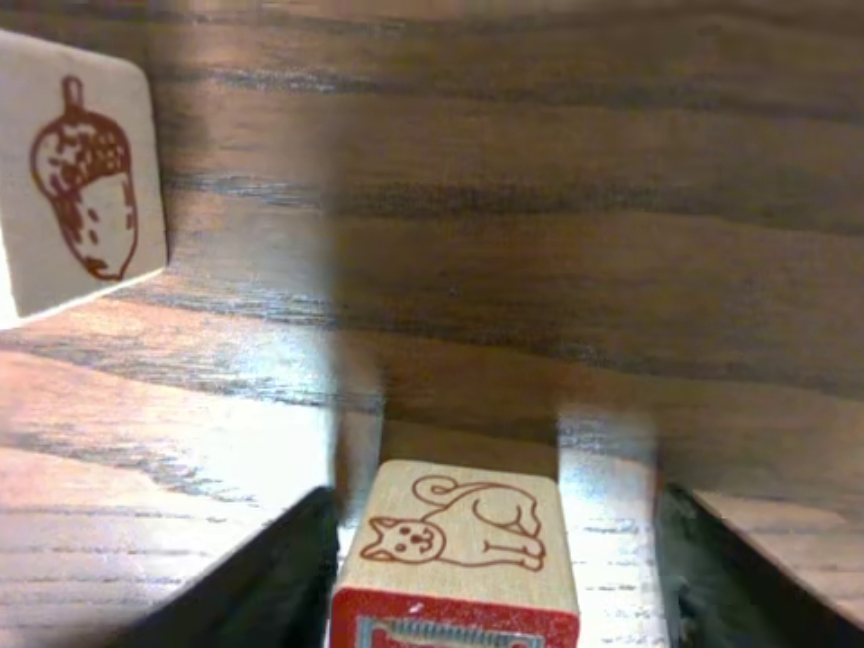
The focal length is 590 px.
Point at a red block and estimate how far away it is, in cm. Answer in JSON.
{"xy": [461, 539], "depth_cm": 7.9}
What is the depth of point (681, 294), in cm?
8.8
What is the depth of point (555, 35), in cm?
7.8
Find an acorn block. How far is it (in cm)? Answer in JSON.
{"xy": [26, 171], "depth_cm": 6.0}
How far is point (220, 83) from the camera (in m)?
0.081
